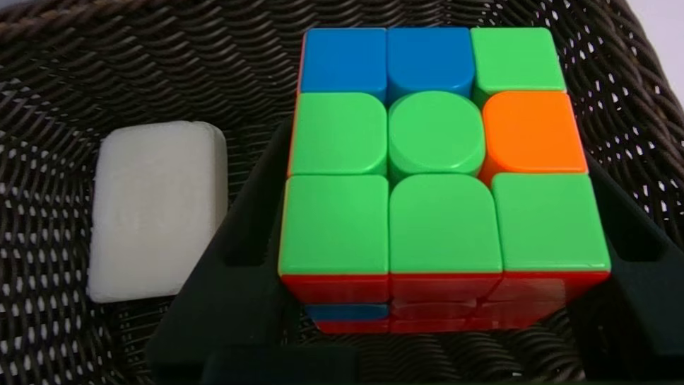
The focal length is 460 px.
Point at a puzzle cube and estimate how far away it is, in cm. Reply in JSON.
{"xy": [433, 165], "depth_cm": 8.8}
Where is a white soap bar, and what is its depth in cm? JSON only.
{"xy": [157, 208], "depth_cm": 22.9}
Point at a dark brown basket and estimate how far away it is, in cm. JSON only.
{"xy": [39, 61], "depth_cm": 20.0}
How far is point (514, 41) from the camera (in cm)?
10.5
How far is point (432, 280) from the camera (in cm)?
8.0
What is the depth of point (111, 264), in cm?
22.0
